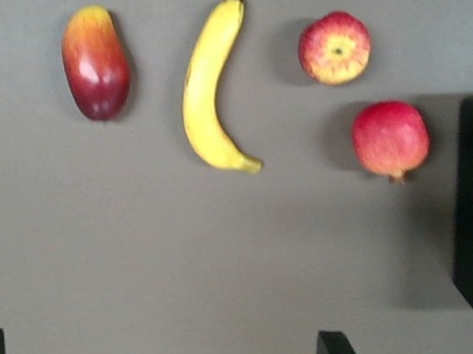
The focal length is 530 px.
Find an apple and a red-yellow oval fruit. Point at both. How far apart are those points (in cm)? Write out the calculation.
Apple: pixel (336, 41), depth: about 51.7 cm
Red-yellow oval fruit: pixel (94, 55), depth: about 54.5 cm
Offset across the image: about 24.2 cm
Depth offset = 54.5 - 51.7 = 2.8 cm
Distance = sqrt(offset across the image^2 + depth offset^2) = sqrt(24.2^2 + 2.8^2) = 24.4 cm
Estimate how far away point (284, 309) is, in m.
0.631
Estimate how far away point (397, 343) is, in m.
0.628
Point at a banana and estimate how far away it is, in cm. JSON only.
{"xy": [211, 143], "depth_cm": 57.1}
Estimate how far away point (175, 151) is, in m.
0.610
